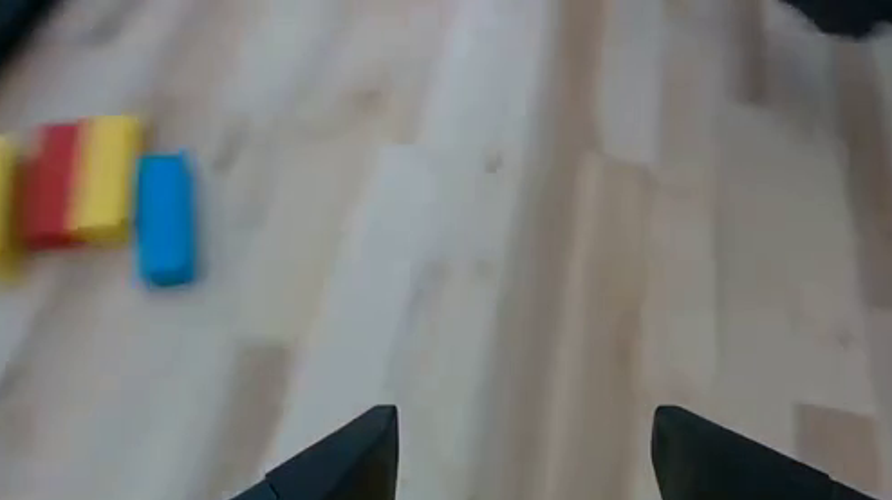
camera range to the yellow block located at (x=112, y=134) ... 31.6 centimeters.
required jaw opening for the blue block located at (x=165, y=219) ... 2.8 centimeters.
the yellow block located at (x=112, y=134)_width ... 2.7 centimeters.
